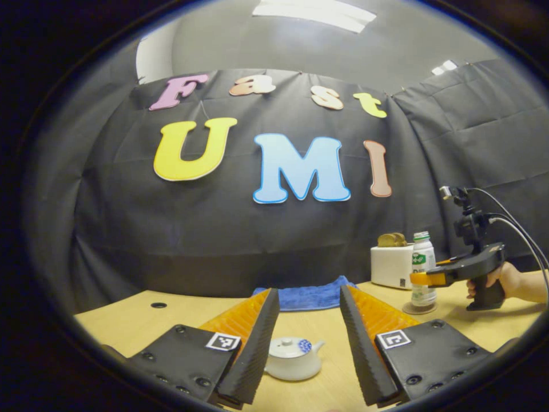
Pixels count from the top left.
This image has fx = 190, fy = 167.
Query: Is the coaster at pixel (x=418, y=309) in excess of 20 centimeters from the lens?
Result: yep
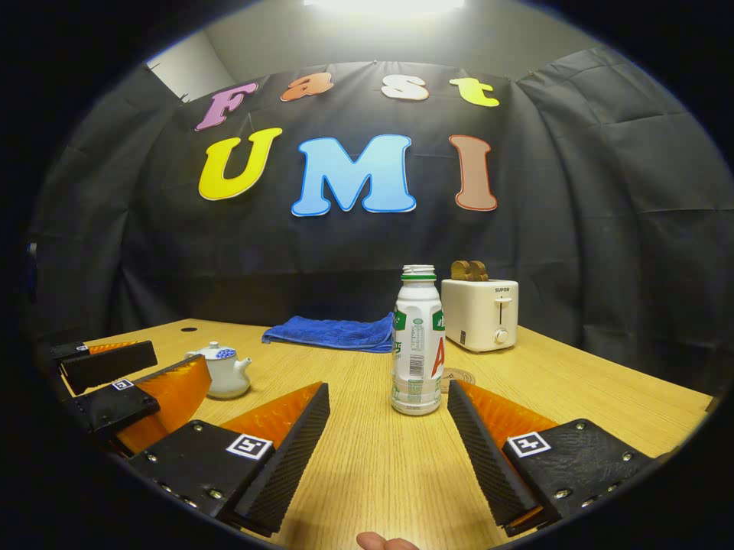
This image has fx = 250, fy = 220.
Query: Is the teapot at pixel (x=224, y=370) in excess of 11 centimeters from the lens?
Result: yep
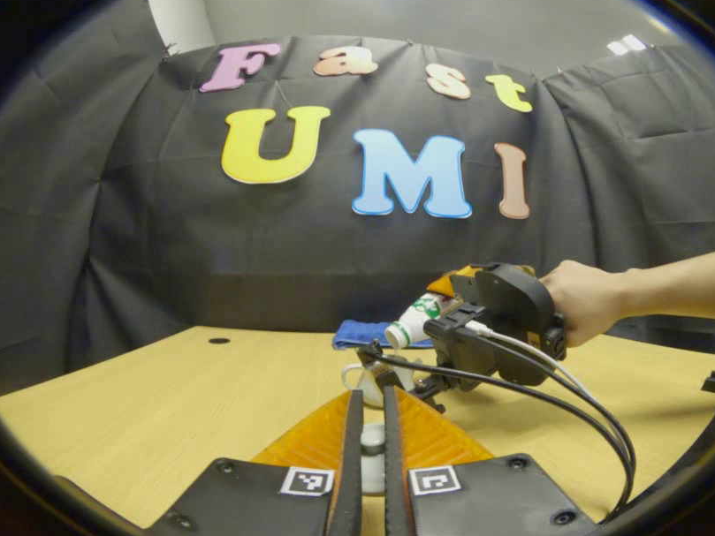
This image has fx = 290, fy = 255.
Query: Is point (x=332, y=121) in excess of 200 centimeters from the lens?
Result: nope
